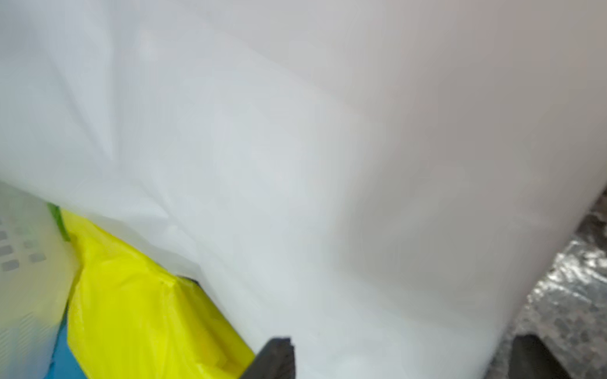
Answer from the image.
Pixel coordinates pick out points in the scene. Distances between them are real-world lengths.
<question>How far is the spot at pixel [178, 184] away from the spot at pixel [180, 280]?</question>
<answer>92 mm.</answer>
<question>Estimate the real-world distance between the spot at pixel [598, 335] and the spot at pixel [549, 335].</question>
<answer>16 mm.</answer>
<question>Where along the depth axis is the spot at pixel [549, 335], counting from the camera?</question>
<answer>126 mm.</answer>
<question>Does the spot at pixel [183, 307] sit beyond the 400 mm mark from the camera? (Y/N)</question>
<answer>N.</answer>
